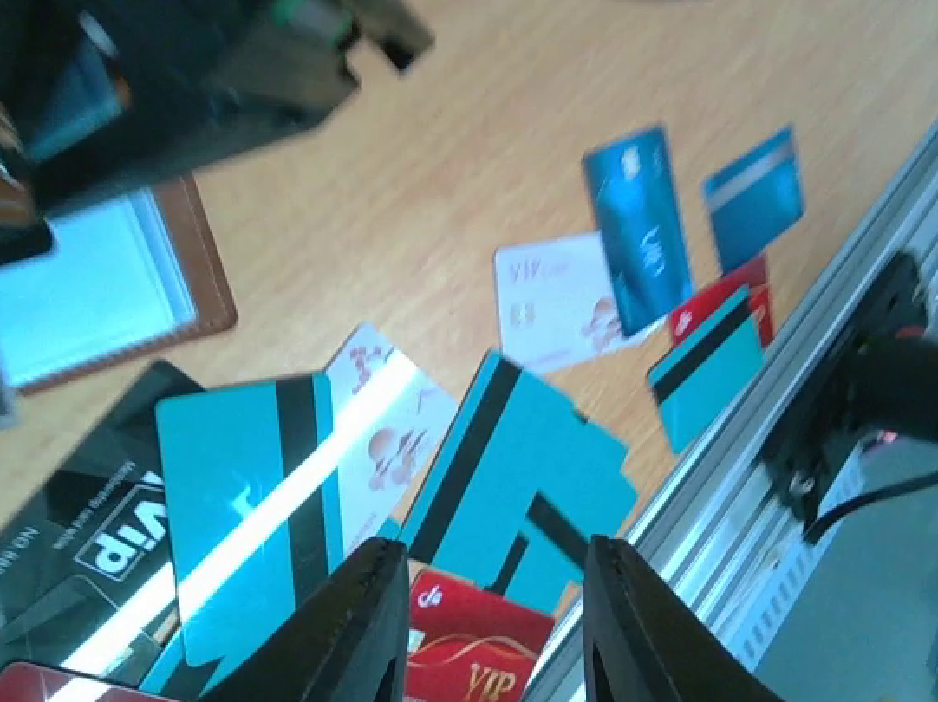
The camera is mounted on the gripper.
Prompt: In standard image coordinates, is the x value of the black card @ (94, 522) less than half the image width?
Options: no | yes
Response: yes

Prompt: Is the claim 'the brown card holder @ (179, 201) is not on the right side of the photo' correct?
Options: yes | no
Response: yes

